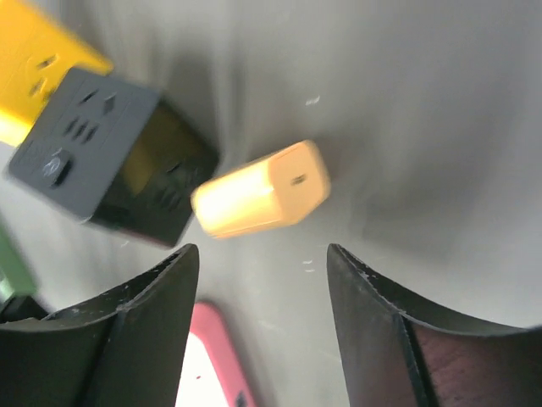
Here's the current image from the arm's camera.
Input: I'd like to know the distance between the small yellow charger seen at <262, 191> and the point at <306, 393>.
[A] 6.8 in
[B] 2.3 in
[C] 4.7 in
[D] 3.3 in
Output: [A] 6.8 in
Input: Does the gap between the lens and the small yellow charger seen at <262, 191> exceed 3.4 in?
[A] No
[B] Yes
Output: [B] Yes
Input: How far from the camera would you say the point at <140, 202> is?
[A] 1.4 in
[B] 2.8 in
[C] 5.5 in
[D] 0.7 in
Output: [C] 5.5 in
